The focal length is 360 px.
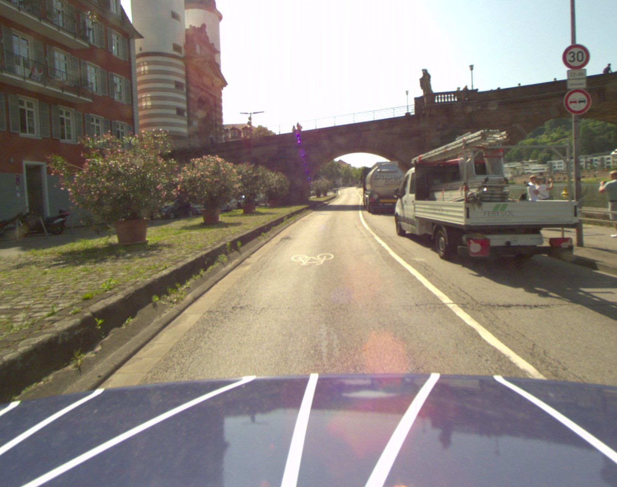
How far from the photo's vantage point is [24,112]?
1991 centimetres

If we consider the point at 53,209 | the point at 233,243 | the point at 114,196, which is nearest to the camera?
the point at 114,196

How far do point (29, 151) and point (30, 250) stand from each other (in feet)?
34.0

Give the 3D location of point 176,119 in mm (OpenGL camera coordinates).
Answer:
(-12469, 11762, -32737)

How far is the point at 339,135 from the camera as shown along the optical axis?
32.6m

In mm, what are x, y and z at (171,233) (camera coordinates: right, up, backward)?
(-4766, 384, -12659)

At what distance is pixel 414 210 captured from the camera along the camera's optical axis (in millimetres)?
9966

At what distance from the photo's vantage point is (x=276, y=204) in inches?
1120

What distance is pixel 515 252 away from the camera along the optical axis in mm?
6376

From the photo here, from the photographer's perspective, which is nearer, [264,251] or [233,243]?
[233,243]

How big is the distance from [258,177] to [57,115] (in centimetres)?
1346

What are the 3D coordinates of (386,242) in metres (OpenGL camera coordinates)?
(2.61, 0.07, -11.96)

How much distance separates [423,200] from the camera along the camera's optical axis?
9483mm

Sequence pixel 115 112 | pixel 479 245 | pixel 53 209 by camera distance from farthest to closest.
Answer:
pixel 115 112 > pixel 53 209 > pixel 479 245

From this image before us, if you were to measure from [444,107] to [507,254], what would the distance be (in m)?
26.9

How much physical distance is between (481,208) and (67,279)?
6829mm

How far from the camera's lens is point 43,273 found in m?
6.60

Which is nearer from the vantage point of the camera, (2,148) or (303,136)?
(2,148)

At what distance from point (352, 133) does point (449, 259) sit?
27.1m

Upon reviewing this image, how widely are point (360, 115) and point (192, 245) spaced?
27.0 meters

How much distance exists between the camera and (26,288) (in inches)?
217

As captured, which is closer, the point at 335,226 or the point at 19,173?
the point at 335,226

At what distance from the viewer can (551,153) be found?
238 inches
